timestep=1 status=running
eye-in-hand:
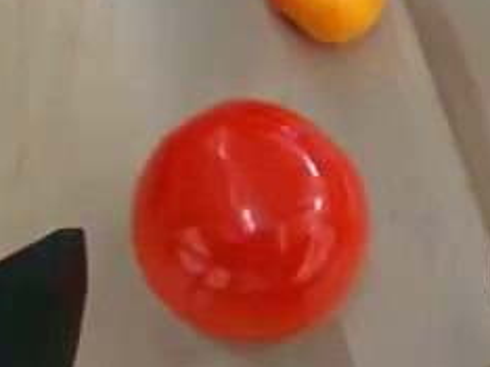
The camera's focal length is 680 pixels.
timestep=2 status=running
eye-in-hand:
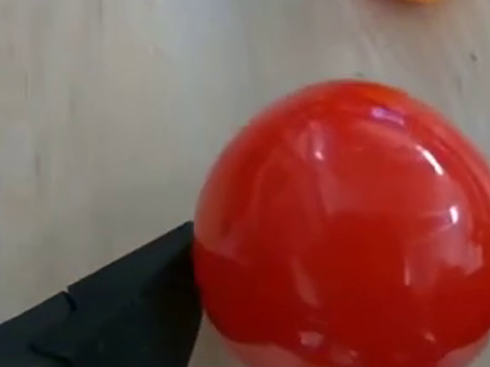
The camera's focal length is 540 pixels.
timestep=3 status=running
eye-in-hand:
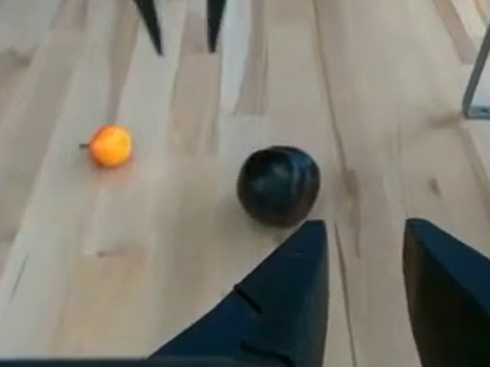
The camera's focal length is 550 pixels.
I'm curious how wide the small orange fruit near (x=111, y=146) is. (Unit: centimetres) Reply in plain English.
Width-wise, the small orange fruit near (x=111, y=146) comes in at 3.4 centimetres.
